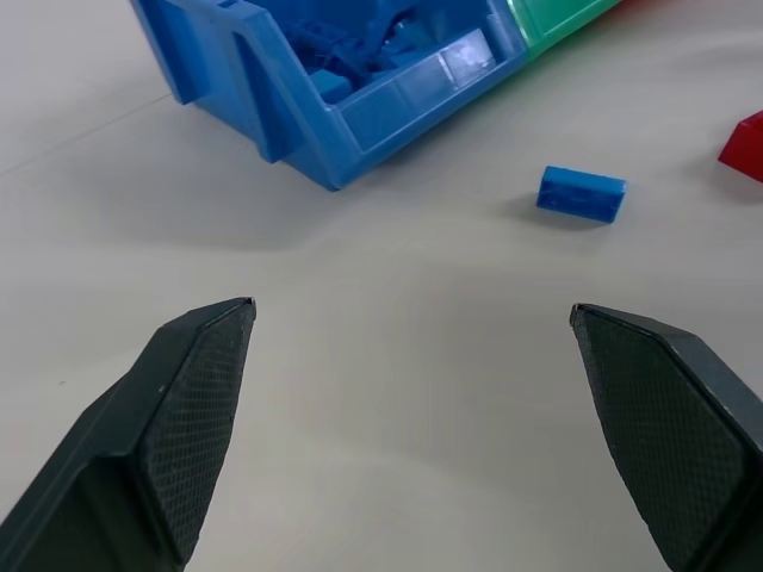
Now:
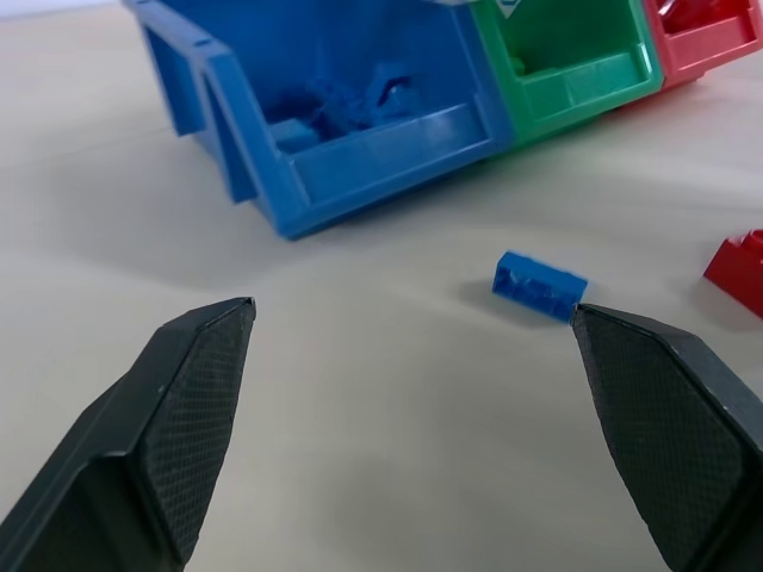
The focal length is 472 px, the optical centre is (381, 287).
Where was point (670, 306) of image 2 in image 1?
[695, 193]
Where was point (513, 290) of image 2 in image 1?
[556, 201]
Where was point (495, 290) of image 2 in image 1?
[539, 204]
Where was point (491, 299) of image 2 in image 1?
[537, 211]
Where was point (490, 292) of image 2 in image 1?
[535, 206]
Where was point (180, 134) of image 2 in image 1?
[185, 100]
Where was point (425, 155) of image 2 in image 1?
[452, 86]
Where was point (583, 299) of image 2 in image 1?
[618, 199]
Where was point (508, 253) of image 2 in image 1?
[548, 167]
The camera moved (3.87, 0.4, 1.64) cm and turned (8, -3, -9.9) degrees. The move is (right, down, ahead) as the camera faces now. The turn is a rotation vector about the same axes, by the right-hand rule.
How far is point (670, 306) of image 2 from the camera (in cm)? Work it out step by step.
In image 1: (695, 193)
Lens distortion: small
Without the rotation = (695, 193) rotated by (-8, 3, 9.9) degrees = (735, 316)
Parallax in x = 735 - 670 = 65 px
Pixels from centre = 735 - 381 = 354 px
Depth = (focal length * move right - pixels from centre * move ahead) / parallax = (472 * 3.87 - 354 * 1.64) / 65 = (1826.64 - 580.56) / 65 = 1246.08 / 65 = 19.2 cm
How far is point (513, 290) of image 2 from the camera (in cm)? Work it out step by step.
In image 1: (556, 201)
Lens distortion: small
Without the rotation = (556, 201) rotated by (-8, 3, 9.9) degrees = (589, 300)
Parallax in x = 589 - 513 = 76 px
Pixels from centre = 589 - 381 = 208 px
Depth = (focal length * move right - pixels from centre * move ahead) / parallax = (472 * 3.87 - 208 * 1.64) / 76 = (1826.64 - 341.12) / 76 = 1485.52 / 76 = 19.5 cm
